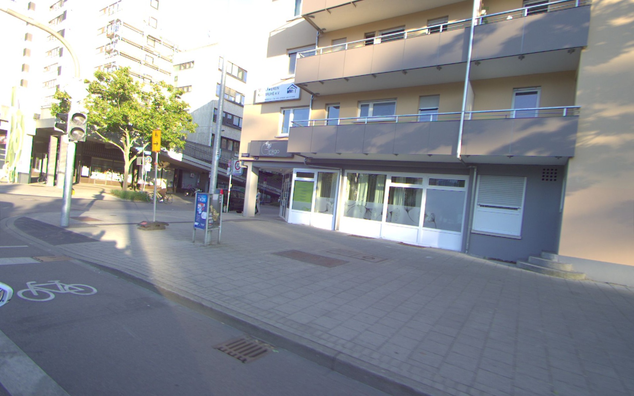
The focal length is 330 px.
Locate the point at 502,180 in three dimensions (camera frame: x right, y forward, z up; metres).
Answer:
(6.04, 10.68, 0.83)

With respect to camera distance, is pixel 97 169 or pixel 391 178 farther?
pixel 97 169

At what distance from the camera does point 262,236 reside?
418 inches

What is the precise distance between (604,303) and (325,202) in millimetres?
10052

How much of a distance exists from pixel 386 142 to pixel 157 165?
40.7m

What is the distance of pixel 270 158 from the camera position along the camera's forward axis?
16.2 m

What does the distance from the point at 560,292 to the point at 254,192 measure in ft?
45.3

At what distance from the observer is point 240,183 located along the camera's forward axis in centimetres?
4309

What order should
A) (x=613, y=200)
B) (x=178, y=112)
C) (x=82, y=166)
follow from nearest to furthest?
(x=613, y=200), (x=178, y=112), (x=82, y=166)

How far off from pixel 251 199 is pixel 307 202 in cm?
373

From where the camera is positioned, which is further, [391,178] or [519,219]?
[391,178]

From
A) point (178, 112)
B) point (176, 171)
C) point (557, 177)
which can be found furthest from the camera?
point (176, 171)

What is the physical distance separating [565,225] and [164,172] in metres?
45.8

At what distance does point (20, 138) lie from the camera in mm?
27789

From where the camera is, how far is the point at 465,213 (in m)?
11.4

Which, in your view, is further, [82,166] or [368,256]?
[82,166]

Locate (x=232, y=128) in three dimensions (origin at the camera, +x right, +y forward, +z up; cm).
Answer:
(-1293, 4891, 1128)

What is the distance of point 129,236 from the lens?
8534 millimetres

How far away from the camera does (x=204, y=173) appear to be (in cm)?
3965

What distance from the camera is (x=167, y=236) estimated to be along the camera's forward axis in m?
9.20

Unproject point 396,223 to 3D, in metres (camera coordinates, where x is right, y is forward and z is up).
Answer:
(3.05, 12.75, -0.62)

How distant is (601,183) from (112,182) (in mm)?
44852

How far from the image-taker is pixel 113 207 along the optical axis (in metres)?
17.6
